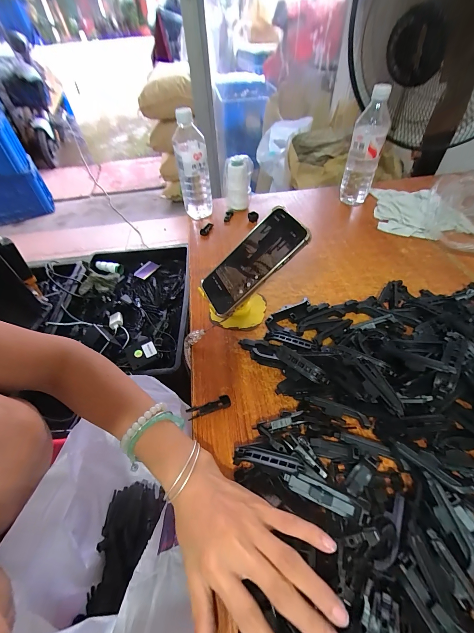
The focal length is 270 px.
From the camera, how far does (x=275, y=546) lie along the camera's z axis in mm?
204

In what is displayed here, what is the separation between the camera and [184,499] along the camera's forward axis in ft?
0.810

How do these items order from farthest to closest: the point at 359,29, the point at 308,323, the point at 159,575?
the point at 359,29, the point at 308,323, the point at 159,575

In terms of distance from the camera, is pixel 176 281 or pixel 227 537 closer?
pixel 227 537

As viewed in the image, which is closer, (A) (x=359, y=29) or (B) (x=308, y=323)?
(B) (x=308, y=323)

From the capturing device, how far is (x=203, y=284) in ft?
1.361

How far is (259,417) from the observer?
1.082 ft

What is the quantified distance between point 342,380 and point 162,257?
0.916 m

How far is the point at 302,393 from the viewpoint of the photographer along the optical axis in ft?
1.123

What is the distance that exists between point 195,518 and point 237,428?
4.22 inches

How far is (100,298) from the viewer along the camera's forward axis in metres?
0.963

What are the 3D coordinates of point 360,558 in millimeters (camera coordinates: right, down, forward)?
(103, 201, 223)

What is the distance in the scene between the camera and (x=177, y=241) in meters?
1.687

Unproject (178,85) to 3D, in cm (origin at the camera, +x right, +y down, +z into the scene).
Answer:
(-32.1, -127.3, 148.4)

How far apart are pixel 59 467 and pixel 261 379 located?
0.257 m

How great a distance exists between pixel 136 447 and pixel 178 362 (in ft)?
1.519

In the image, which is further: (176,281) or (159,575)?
(176,281)

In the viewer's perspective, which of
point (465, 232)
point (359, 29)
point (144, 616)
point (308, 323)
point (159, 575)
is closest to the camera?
point (144, 616)

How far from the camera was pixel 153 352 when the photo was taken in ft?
2.405

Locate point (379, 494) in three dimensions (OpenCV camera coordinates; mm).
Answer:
(139, 174, 263)

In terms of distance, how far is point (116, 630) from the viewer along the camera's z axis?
23.2cm

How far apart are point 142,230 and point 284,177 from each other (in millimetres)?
1167

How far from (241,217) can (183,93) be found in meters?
1.335
